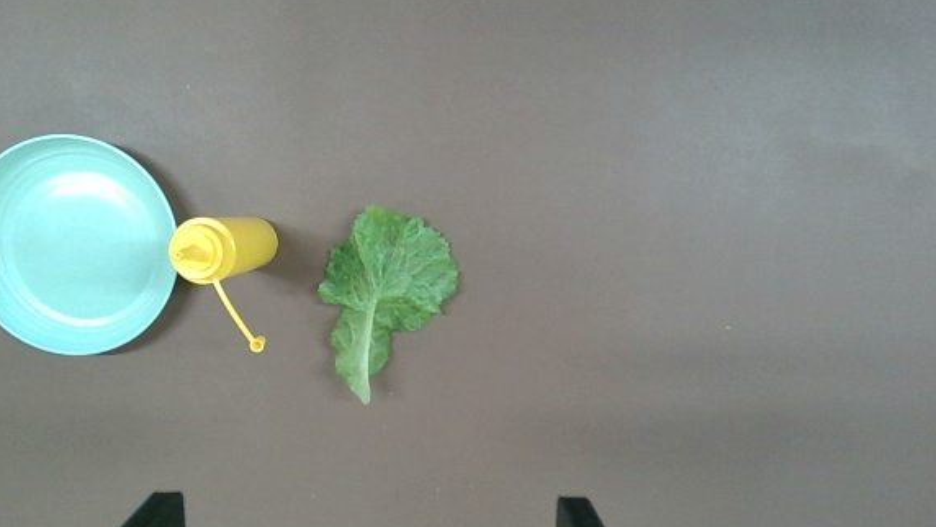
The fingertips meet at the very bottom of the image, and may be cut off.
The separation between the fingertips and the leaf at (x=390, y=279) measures 412 mm.
